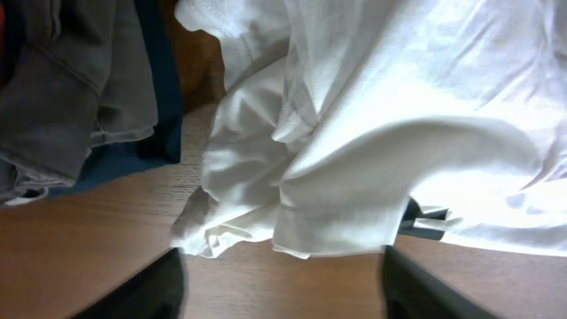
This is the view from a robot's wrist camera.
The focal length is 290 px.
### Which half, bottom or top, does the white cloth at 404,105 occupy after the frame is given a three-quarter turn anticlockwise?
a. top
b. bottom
b. bottom

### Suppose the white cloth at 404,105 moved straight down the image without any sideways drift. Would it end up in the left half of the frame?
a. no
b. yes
a. no

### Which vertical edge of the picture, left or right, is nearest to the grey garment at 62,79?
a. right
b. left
b. left

